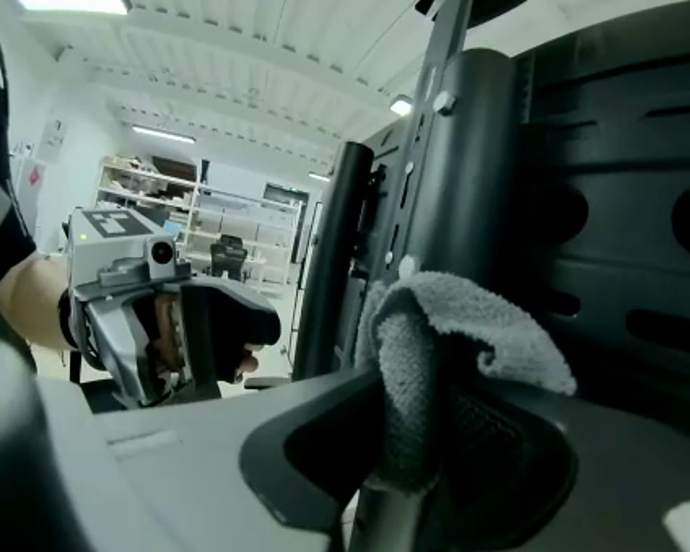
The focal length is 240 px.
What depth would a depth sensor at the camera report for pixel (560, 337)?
Around 0.088 meters.
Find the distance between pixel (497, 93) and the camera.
About 0.086 meters from the camera.
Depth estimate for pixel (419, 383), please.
Its depth is about 0.089 meters.
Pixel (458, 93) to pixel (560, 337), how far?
Just about 0.136 meters.
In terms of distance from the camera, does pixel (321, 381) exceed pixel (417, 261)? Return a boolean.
False
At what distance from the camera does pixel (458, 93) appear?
Pixel (458, 93) sits about 0.095 meters away.
